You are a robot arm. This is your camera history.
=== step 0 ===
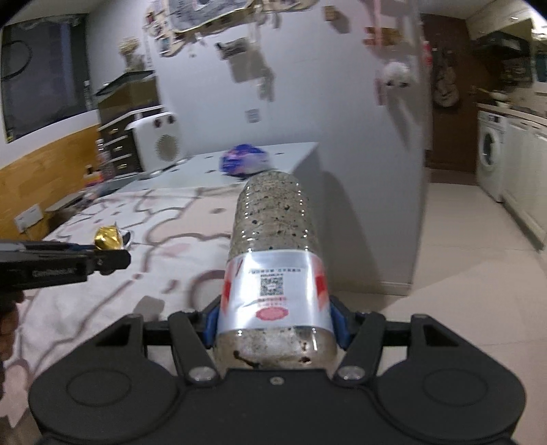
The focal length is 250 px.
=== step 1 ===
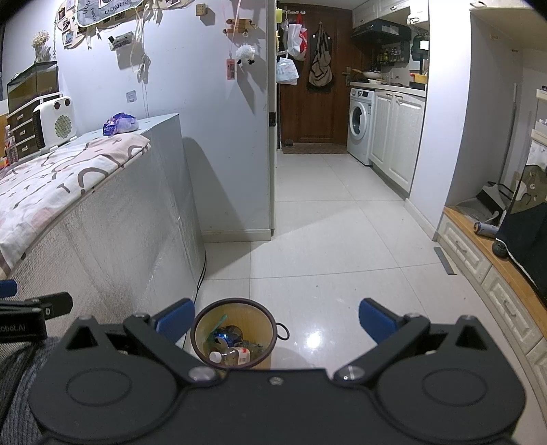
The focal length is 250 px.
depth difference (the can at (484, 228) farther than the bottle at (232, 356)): 35.3 centimeters
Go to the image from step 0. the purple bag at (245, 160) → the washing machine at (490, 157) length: 248.9 centimeters
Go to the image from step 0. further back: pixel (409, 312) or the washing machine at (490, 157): the washing machine at (490, 157)
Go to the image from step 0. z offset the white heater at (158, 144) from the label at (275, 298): 75.0 centimeters
